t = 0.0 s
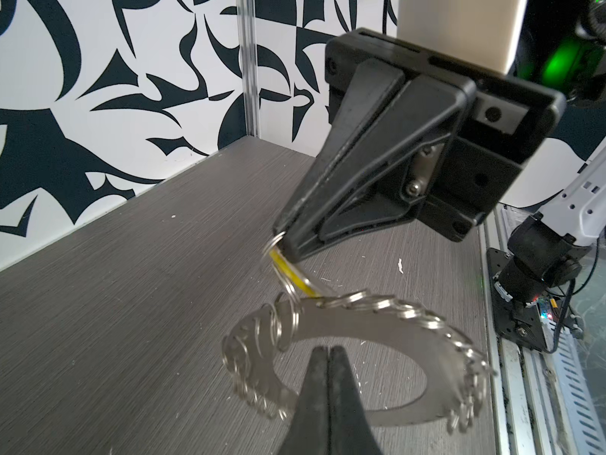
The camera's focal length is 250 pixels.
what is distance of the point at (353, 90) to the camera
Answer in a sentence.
From where the picture was taken, the point at (353, 90) is about 9.8cm away.
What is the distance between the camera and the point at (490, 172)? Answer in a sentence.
Along the camera's viewing axis, the point at (490, 172) is 10.0cm out.
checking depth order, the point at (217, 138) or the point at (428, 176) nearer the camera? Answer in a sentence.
When the point at (217, 138) and the point at (428, 176) are compared by distance to the camera, the closer is the point at (428, 176).
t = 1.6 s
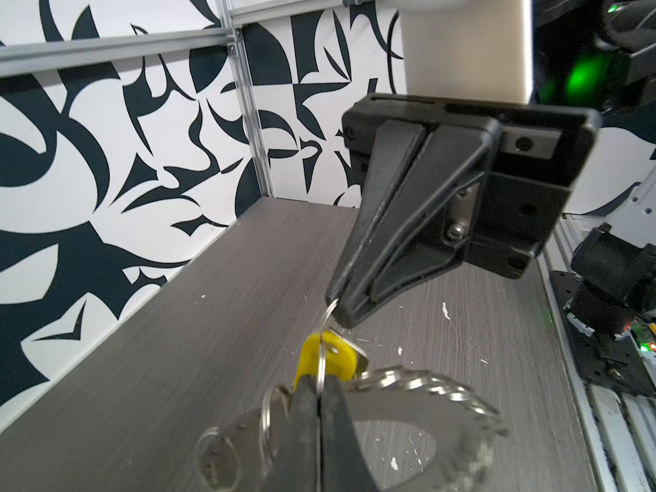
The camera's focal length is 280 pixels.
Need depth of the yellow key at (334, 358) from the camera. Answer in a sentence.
The yellow key at (334, 358) sits 10.1cm from the camera.
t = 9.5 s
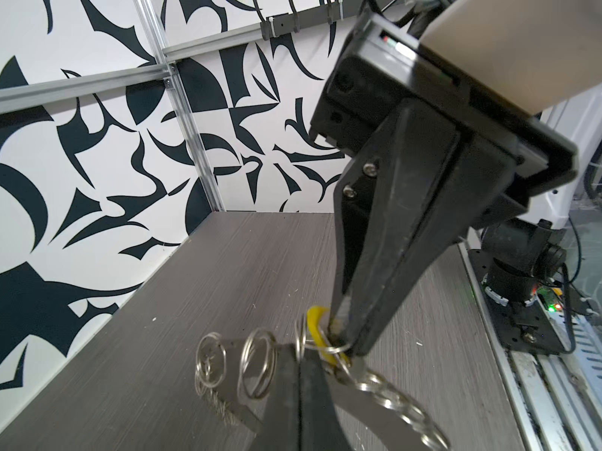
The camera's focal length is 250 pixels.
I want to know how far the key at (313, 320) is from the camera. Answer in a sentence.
The range from the camera to the key at (313, 320) is 9.7cm.
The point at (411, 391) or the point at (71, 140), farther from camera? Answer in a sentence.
Of the point at (411, 391) and the point at (71, 140), the one sitting further away is the point at (71, 140).
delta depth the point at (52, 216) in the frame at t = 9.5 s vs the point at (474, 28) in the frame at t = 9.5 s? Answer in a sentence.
The additional distance from the camera to the point at (52, 216) in the frame at t = 9.5 s, beyond the point at (474, 28) in the frame at t = 9.5 s, is 39.6cm.
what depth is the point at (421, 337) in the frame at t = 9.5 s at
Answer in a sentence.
From the look of it, the point at (421, 337) in the frame at t = 9.5 s is 40.8cm from the camera.
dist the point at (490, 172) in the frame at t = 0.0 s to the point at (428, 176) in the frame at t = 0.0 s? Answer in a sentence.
Taking depth into account, the point at (490, 172) in the frame at t = 0.0 s and the point at (428, 176) in the frame at t = 0.0 s are 2.5cm apart.
